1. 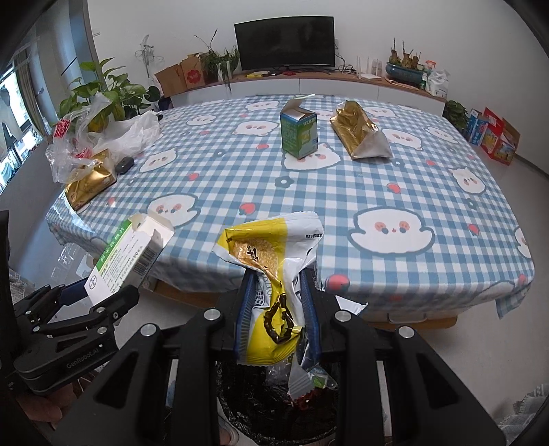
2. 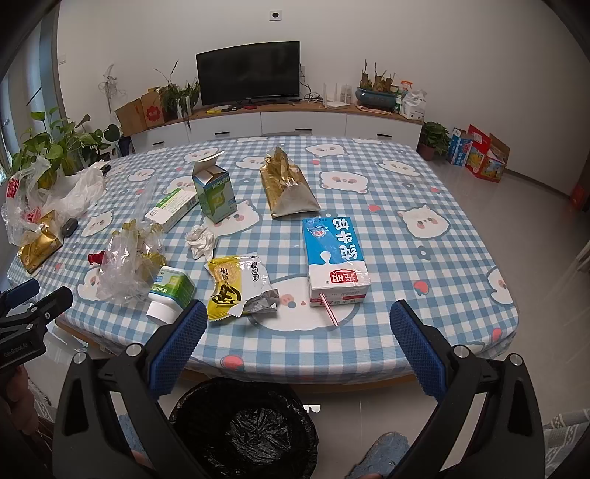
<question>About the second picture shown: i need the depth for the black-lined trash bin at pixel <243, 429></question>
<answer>44.9cm</answer>
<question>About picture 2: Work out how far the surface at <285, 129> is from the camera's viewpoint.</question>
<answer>140.5cm</answer>
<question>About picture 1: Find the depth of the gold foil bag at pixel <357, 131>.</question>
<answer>36.1cm</answer>
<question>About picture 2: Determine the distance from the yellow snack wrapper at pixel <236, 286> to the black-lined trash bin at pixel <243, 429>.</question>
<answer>50.8cm</answer>
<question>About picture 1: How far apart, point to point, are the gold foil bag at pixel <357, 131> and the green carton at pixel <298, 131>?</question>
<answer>13.3cm</answer>
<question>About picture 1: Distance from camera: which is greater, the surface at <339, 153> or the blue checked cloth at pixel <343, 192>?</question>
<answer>the surface at <339, 153></answer>
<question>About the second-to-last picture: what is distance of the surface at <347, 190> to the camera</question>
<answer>29.8cm</answer>
